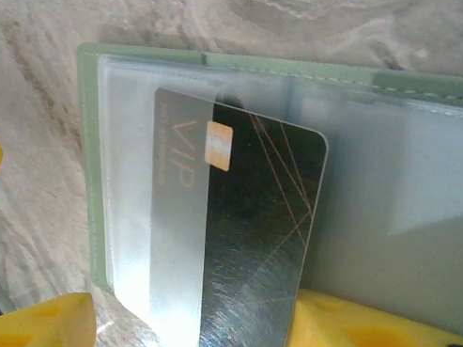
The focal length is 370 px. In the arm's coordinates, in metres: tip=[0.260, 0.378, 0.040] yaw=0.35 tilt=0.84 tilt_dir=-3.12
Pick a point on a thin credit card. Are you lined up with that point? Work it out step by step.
Thin credit card: pixel (237, 173)
Spot straight below the gripper: (223, 287)
Offset right in the image ≈ 0.005 m
Offset up in the image ≈ 0.033 m
Image right, in the arm's axes = (cos(yaw), sin(yaw)) = (cos(0.35), sin(0.35)) = (0.939, 0.343)
Image up, in the arm's axes = (-sin(yaw), cos(yaw)) = (-0.343, 0.939)
Move = offset right · image right + offset up · image up = 0.005 · (0.939, 0.343) + 0.033 · (-0.343, 0.939) = (-0.007, 0.033) m
New position = tip + move = (0.260, 0.378) + (-0.007, 0.033) = (0.253, 0.411) m
Distance to move = √((-0.007)² + 0.033²) = 0.034 m
Lined up (within 0.02 m)? 0.034 ≥ 0.02, so no
